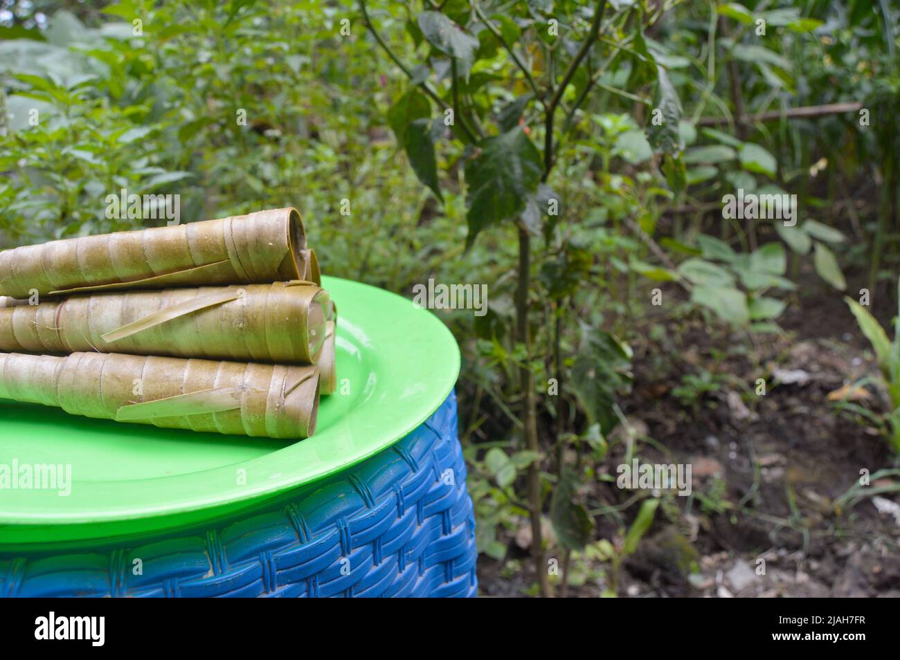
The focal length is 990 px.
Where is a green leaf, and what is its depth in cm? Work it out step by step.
Location: (500, 180)
Edges: (467, 245), (524, 132)
Apparent span = √((524 - 467)² + (245 - 132)²) = 127 px
Physical span ≈ 10.0 cm
Distance from the camera = focal length × physical span / apparent span = 990 × 10.0 / 127 = 78.0 cm
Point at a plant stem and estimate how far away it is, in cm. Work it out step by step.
Location: (529, 410)
Edges: (521, 224), (545, 596)
Apparent span = √((545 - 521)² + (596 - 224)²) = 373 px
Physical span ≈ 34.8 cm
Distance from the camera = focal length × physical span / apparent span = 990 × 34.8 / 373 = 92.4 cm
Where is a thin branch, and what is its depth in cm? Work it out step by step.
Location: (786, 113)
Edges: (696, 122), (860, 106)
Apparent span = √((860 - 696)² + (122 - 106)²) = 165 px
Physical span ≈ 23.1 cm
Distance from the camera = focal length × physical span / apparent span = 990 × 23.1 / 165 = 138.6 cm
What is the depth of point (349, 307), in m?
0.80
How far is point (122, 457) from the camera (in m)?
0.63
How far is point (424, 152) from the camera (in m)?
0.82
